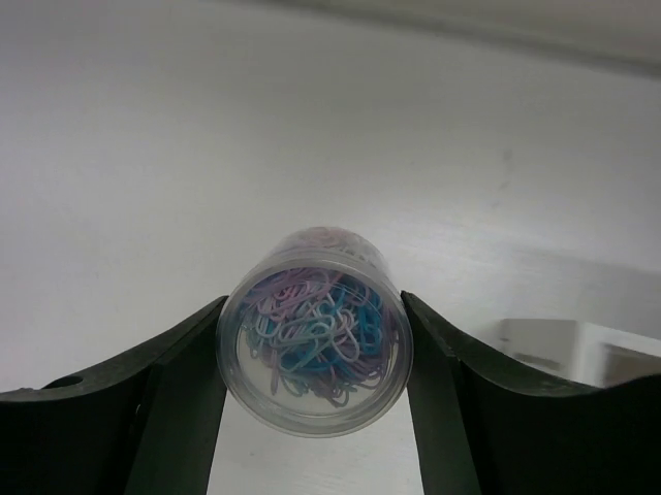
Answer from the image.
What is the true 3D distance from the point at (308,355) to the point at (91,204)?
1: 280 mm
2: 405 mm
2
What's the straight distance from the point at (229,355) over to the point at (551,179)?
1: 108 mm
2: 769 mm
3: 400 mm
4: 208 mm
3
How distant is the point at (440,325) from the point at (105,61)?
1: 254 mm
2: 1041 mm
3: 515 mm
3
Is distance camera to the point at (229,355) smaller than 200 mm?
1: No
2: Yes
2
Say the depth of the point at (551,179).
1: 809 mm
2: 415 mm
2
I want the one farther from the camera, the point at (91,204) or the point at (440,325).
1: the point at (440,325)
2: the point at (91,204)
2
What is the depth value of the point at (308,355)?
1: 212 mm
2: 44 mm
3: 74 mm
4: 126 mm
4
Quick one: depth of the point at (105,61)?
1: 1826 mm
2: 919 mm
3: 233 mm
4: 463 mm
4
